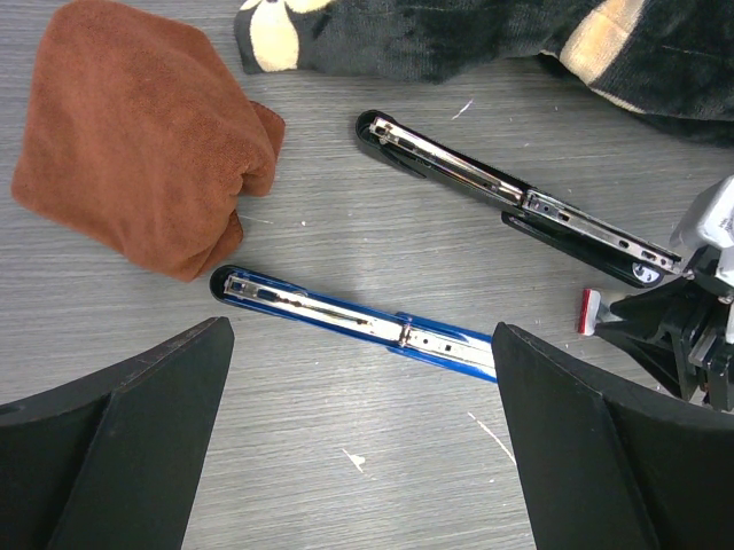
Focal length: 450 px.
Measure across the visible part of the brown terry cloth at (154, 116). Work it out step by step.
True size: about 15.9 cm
Edges: (94, 238), (198, 30)
Apparent size = sqrt((198 - 94)^2 + (238 - 30)^2) = 233 px
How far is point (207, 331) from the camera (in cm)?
12.7
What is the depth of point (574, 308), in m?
0.378
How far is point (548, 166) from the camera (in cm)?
37.6
